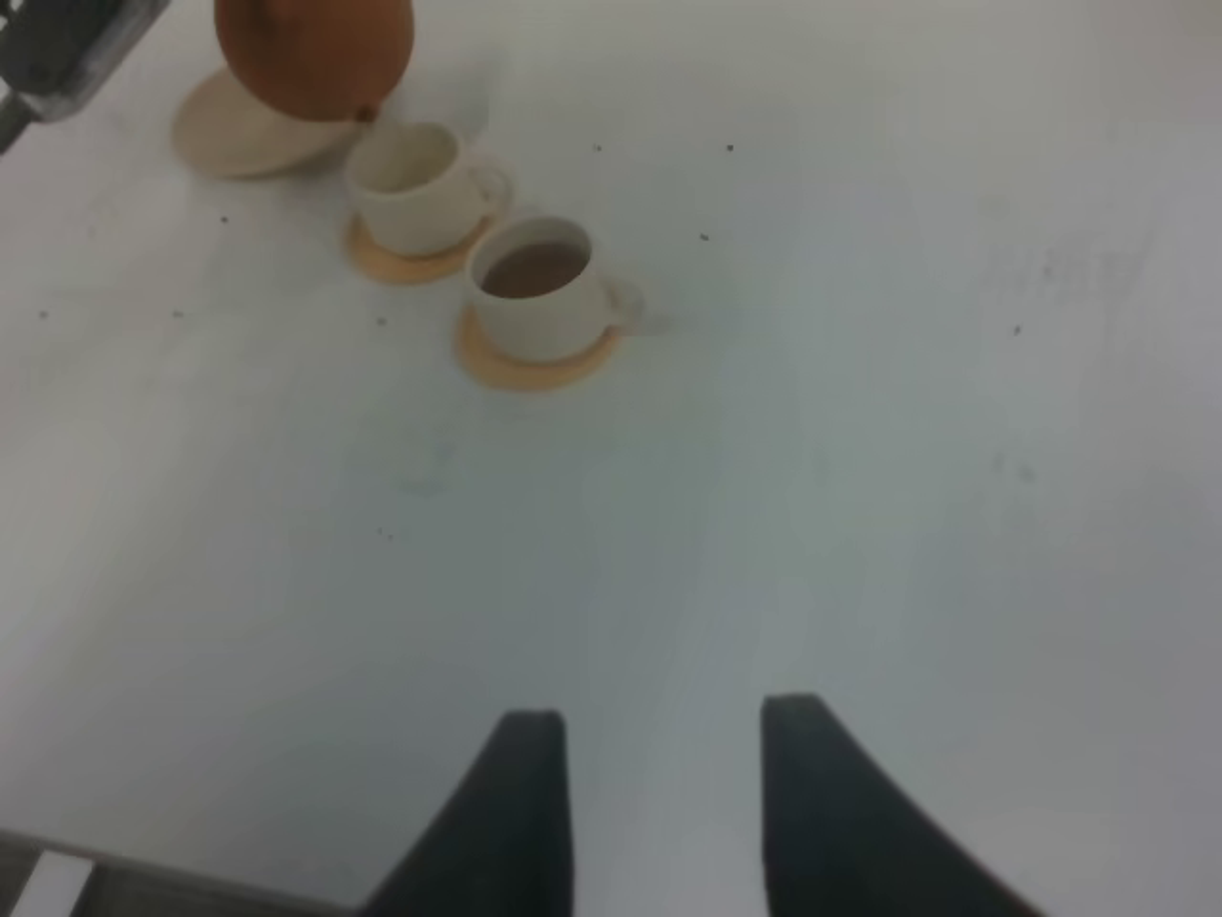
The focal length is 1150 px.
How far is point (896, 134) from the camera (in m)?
0.594
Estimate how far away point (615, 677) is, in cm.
41.2
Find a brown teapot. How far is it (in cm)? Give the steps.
Location: (316, 58)
Opposite edges: (228, 60), (407, 60)
Size in the image = 407 - 228 = 179 px
Actual size: about 8.9 cm
Depth = focal length * actual size / size in the image = 1150 * 8.9 / 179 = 57.2 cm
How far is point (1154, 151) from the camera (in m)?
0.564
